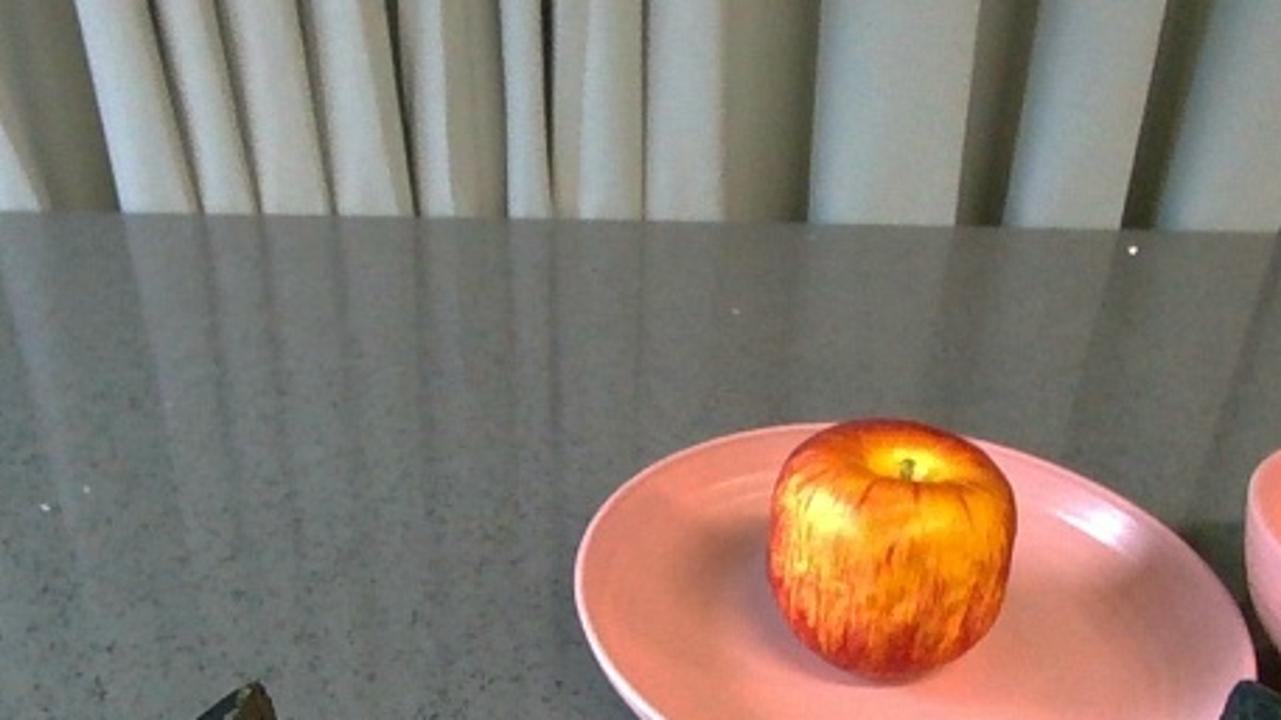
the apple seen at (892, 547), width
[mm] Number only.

66

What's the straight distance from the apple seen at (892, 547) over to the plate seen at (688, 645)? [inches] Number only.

2.9

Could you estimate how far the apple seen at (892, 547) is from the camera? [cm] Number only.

29.4

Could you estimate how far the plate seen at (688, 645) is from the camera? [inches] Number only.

13.2

